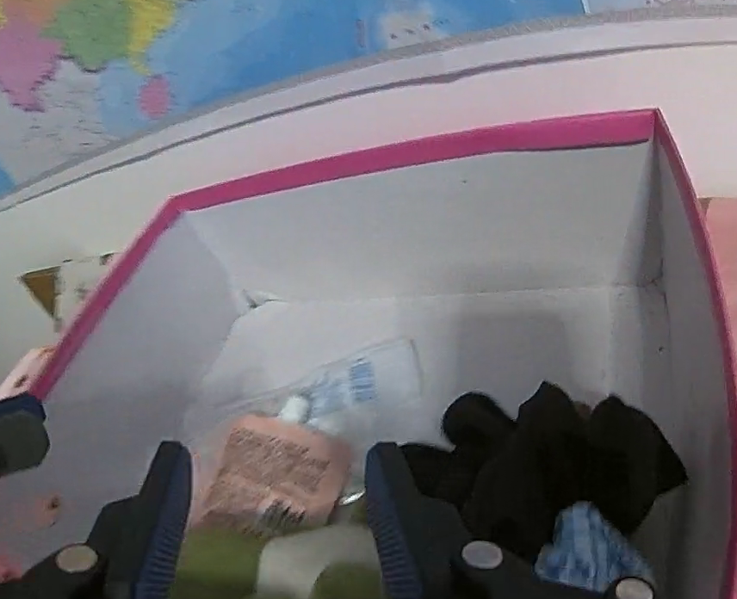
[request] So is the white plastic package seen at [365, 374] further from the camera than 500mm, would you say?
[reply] no
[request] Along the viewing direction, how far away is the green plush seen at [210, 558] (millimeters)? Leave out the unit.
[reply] 183
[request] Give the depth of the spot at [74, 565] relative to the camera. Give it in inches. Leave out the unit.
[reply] 2.6
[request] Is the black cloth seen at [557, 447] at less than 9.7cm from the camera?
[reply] no
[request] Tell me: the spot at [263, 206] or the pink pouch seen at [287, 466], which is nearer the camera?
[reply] pink pouch seen at [287, 466]
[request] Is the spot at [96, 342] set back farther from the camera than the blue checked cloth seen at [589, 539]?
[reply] yes
